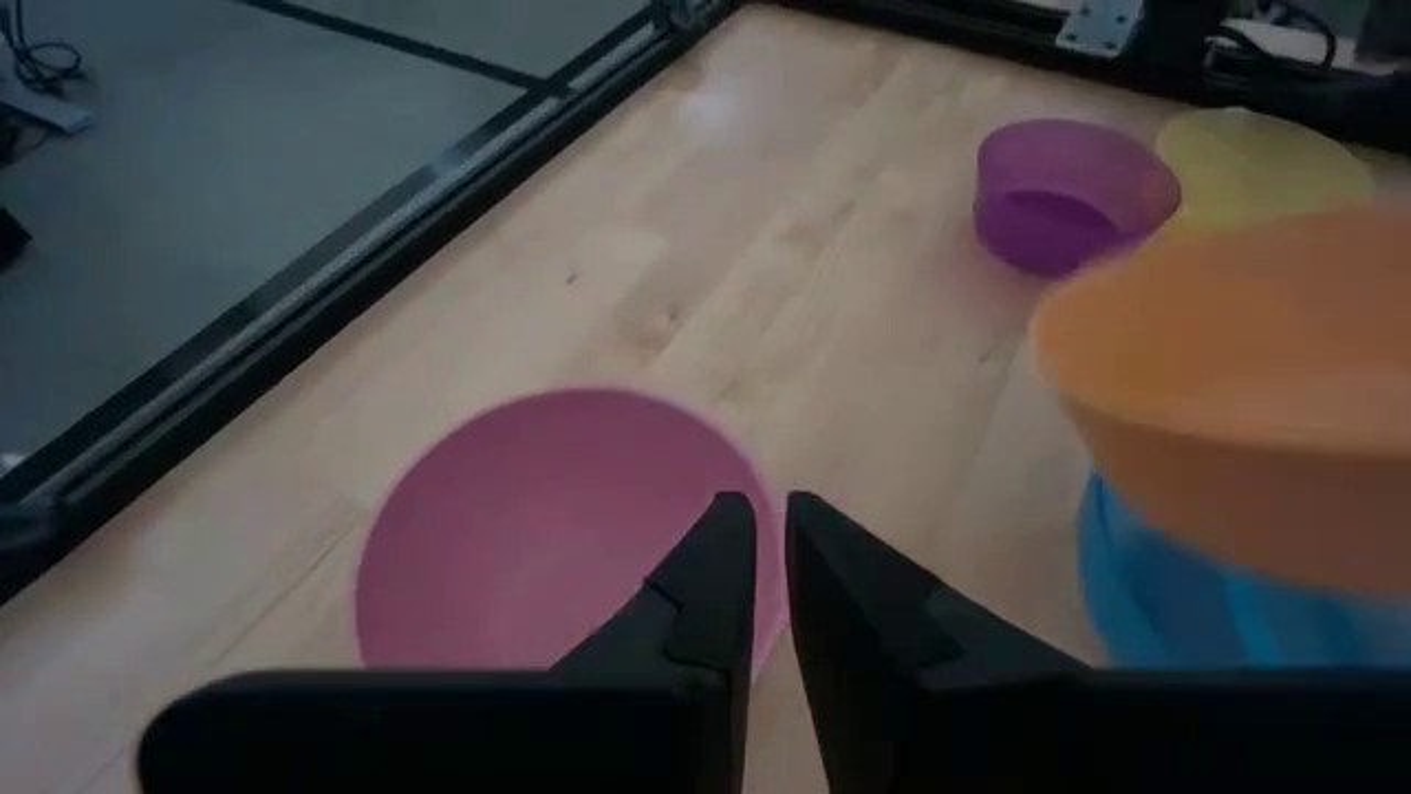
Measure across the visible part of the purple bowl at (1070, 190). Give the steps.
True size ≈ 11.5 cm
Edges: (975, 198), (1178, 198)
Size in pixels = 1178 - 975 = 203 px
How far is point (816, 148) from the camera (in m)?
0.525
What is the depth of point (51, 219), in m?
1.603
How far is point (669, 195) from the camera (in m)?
0.489
